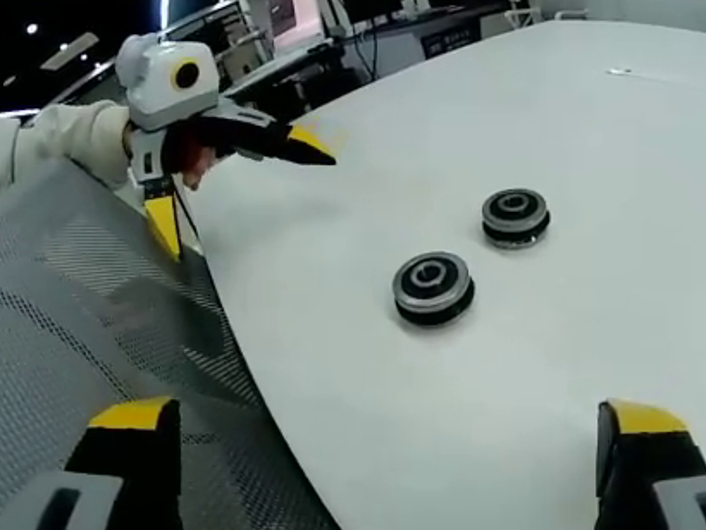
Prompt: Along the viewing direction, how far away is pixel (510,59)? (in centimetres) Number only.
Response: 55.3

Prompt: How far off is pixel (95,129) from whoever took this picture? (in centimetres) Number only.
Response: 27.6

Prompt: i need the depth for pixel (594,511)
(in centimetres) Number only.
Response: 8.8

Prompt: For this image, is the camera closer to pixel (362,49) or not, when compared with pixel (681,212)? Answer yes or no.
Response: No.

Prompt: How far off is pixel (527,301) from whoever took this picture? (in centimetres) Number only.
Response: 17.5

